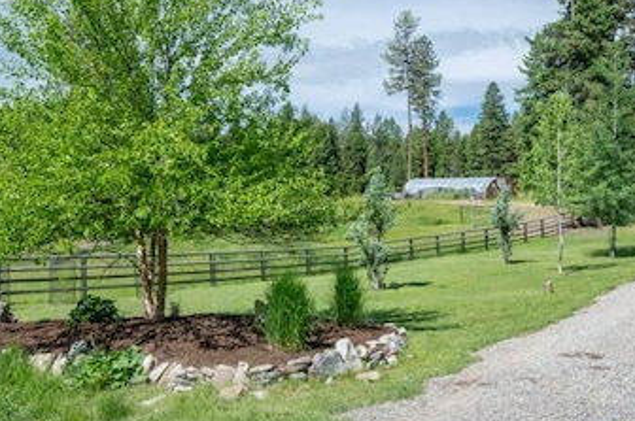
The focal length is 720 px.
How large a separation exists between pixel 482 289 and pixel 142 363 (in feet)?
37.9

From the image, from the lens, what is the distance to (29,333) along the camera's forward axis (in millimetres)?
11756

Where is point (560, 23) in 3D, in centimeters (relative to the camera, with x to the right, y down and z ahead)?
(1486, -1145, 4409)

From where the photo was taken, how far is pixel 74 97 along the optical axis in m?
10.2

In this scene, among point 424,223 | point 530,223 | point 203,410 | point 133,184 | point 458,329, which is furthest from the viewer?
point 424,223

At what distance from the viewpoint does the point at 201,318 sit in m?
12.1

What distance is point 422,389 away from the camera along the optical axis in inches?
344

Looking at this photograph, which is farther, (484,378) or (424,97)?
(424,97)

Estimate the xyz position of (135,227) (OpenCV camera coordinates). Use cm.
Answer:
(-258, 24, 1018)

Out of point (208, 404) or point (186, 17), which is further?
point (186, 17)

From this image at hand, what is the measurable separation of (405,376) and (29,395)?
182 inches

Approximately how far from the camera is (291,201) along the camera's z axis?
426 inches

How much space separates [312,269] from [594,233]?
62.9 ft

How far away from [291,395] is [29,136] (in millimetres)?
5091

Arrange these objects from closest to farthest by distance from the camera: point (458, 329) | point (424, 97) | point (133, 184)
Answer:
point (133, 184) → point (458, 329) → point (424, 97)

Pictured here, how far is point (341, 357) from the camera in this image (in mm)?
9707

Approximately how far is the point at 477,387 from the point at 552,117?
22524 millimetres

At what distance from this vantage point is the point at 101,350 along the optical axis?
10120 mm

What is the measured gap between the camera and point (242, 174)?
1082cm

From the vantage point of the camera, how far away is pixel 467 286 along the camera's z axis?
19.9 m

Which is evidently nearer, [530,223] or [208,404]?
[208,404]

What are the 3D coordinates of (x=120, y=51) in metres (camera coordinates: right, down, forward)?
(-2.99, -2.40, 10.89)

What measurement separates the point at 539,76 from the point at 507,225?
67.5 feet
